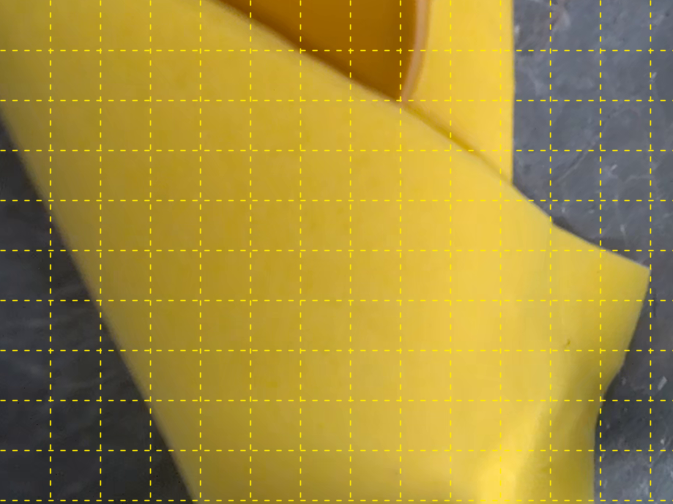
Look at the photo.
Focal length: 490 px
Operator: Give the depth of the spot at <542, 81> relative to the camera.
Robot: The depth is 0.091 m.
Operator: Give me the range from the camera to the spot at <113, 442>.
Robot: It's roughly 0.075 m from the lens.
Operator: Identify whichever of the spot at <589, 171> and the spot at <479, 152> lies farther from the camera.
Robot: It would be the spot at <589, 171>.
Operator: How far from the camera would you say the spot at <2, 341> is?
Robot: Maybe 0.069 m.
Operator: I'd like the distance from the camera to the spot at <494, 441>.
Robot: About 0.089 m from the camera.
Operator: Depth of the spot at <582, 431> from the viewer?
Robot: The camera is 0.108 m from the spot at <582, 431>.
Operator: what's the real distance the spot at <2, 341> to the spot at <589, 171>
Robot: Best guess: 0.102 m.
